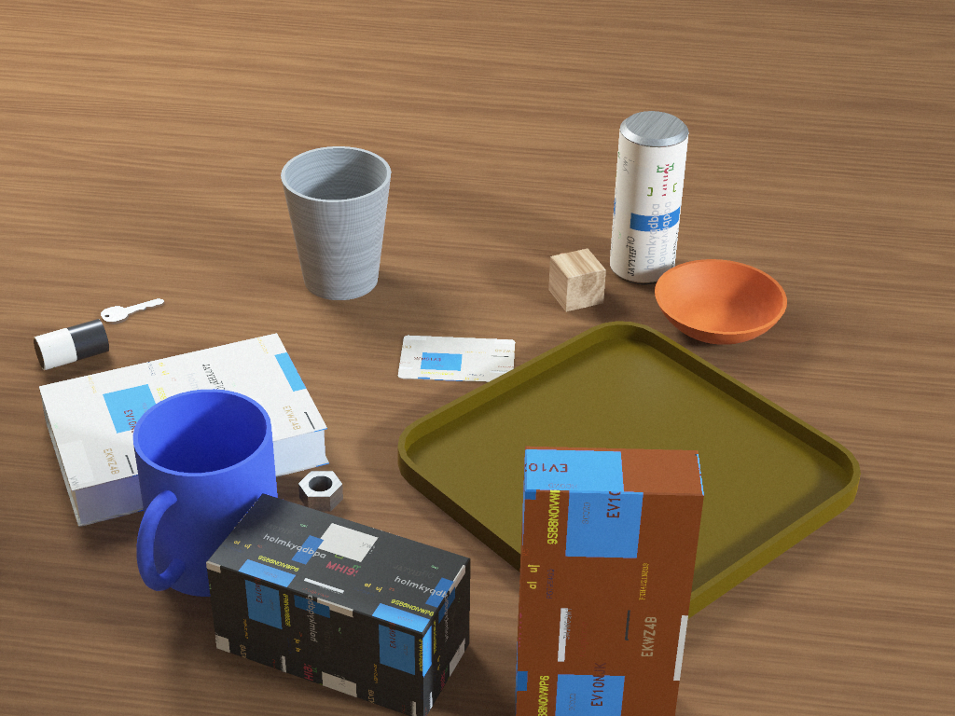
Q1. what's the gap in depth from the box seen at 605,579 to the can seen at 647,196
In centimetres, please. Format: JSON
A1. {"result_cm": 39.0}

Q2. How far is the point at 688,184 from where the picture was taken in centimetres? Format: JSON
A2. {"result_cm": 142.1}

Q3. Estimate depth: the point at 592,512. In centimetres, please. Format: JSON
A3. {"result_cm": 81.9}

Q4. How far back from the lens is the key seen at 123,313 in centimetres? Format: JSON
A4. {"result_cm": 124.6}

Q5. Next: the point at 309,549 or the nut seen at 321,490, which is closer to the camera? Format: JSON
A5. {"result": "point at 309,549"}

